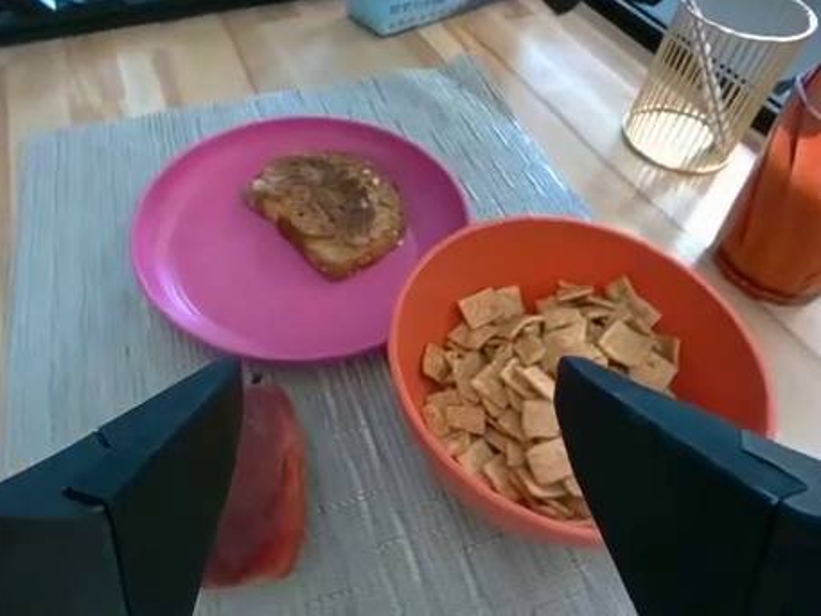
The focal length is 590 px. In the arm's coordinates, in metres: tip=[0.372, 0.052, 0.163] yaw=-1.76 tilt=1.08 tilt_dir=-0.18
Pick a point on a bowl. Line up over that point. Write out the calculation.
Bowl: pixel (527, 250)
Going straight down, the gripper lands at: (395, 608)
Offset right in the picture ≈ 0.071 m
Offset up in the picture ≈ 0.148 m
Picture right, in the arm's axes = (cos(yaw), sin(yaw)) = (cos(-1.76), sin(-1.76)) = (-0.188, -0.982)
Picture up, in the arm's axes = (-sin(yaw), cos(yaw)) = (0.982, -0.188)
Move = offset right * picture right + offset up * picture up = 0.071 * (-0.188, -0.982) + 0.148 * (0.982, -0.188) = (0.132, -0.098) m
New position = tip + move = (0.372, 0.052) + (0.132, -0.098) = (0.504, -0.046) m
Distance to move = sqrt(0.132^2 + (-0.098)^2) = 0.164 m
Already lined up (within 0.02 m)? 0.164 >= 0.02, so no
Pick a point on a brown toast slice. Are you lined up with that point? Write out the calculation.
Brown toast slice: pixel (322, 194)
Going straight down, the gripper lands at: (395, 608)
Offset right in the picture ≈ -0.036 m
Offset up in the picture ≈ 0.224 m
Picture right, in the arm's axes = (cos(yaw), sin(yaw)) = (cos(-1.76), sin(-1.76)) = (-0.188, -0.982)
Picture up, in the arm's axes = (-sin(yaw), cos(yaw)) = (0.982, -0.188)
Move = offset right * picture right + offset up * picture up = -0.036 * (-0.188, -0.982) + 0.224 * (0.982, -0.188) = (0.227, -0.007) m
New position = tip + move = (0.372, 0.052) + (0.227, -0.007) = (0.599, 0.045) m
Distance to move = sqrt(0.227^2 + (-0.007)^2) = 0.227 m
Lined up (within 0.02 m)? 0.227 >= 0.02, so no
